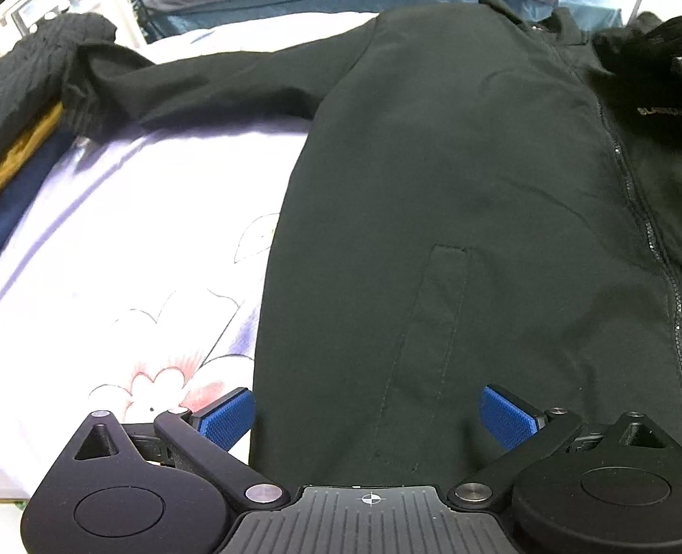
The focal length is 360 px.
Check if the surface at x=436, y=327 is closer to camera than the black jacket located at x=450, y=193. yes
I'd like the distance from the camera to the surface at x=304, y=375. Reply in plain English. About 17.8 cm.
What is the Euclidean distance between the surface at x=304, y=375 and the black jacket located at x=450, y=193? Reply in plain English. Just about 14.8 cm.
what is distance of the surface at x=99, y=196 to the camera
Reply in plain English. It's 28.4 cm away.
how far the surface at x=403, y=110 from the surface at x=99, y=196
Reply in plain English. The distance is about 29.2 cm.
